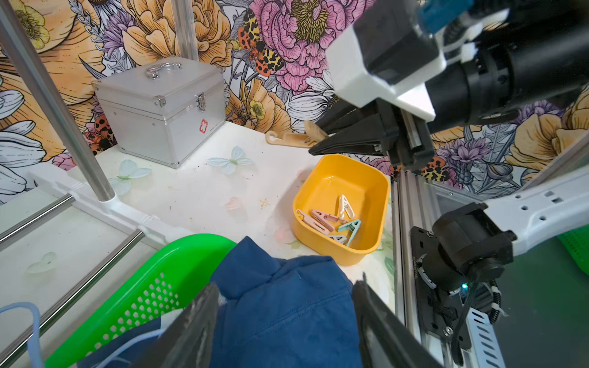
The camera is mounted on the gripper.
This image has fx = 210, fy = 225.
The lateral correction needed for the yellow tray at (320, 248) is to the right.
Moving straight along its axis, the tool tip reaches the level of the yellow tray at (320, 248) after 219 millimeters.
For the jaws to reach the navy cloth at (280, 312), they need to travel 7 millimeters left, 97 millimeters down and 52 millimeters forward.
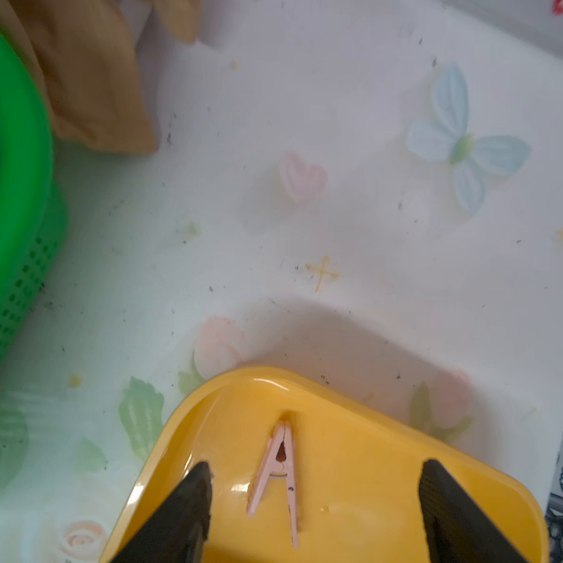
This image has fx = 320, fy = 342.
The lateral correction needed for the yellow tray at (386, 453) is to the right.
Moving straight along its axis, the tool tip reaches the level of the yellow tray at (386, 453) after 102 millimeters.
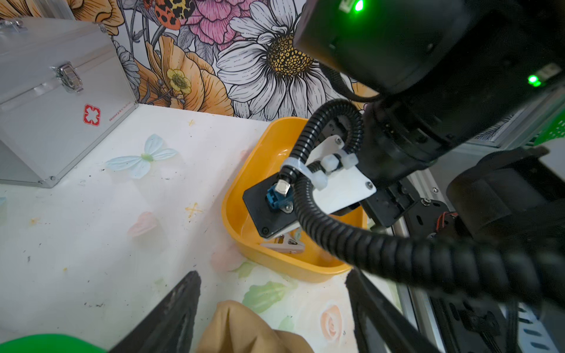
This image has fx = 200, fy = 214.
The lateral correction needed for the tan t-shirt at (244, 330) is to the left.
